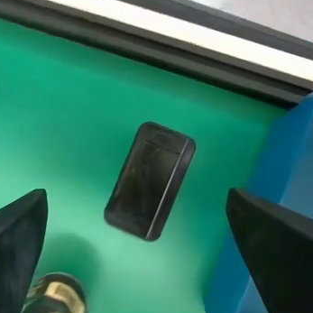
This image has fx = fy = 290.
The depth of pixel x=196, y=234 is 0.236m.
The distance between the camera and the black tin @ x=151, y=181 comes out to 0.150m.
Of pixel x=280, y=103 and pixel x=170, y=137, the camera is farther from pixel x=280, y=103.
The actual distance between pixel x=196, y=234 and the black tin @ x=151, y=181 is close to 0.104m.
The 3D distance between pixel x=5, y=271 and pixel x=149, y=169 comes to 0.091m.
